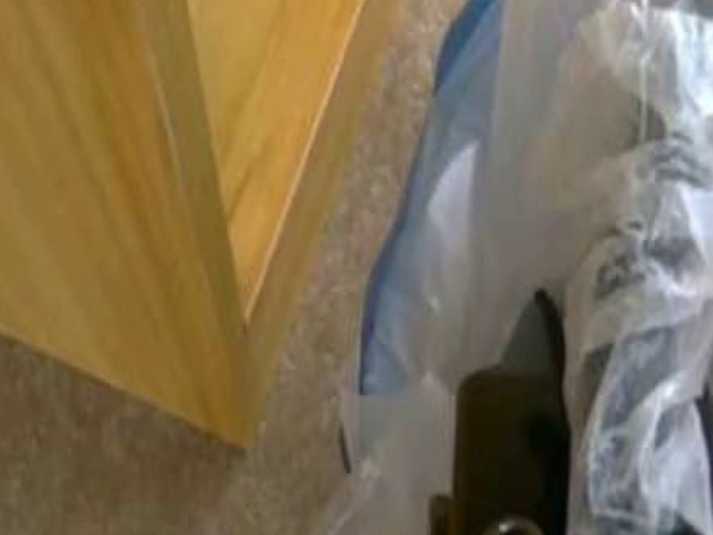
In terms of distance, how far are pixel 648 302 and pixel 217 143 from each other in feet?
0.92

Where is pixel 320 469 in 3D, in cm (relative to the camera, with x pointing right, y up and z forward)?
(-1.7, -7.8, 40.9)

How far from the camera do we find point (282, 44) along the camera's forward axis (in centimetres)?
37.7

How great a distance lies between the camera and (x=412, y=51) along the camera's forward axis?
496 mm

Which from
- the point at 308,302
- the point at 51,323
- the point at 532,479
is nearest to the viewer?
the point at 532,479

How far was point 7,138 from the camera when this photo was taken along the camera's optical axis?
0.25 meters

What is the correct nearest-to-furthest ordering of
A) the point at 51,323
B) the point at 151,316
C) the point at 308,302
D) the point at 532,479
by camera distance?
the point at 532,479 < the point at 151,316 < the point at 51,323 < the point at 308,302

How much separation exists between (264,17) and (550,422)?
297 mm

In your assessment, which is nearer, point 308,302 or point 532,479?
point 532,479

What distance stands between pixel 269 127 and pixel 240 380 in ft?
0.27

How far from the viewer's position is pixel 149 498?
401 millimetres

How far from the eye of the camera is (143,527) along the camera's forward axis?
0.40 meters

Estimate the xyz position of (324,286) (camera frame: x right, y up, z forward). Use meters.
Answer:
(-0.015, -0.008, 0.440)

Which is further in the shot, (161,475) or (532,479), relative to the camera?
(161,475)

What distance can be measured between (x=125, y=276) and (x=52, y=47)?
10.3cm

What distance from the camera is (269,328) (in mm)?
382

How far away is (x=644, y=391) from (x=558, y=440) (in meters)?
0.02

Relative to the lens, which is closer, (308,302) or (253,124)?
(253,124)

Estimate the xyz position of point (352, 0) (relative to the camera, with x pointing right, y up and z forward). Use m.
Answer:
(0.000, 0.093, 0.387)

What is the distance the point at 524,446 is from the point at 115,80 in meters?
0.13

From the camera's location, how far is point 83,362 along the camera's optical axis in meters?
0.41

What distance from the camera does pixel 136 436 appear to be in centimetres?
41.0

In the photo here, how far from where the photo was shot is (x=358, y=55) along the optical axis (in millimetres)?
414
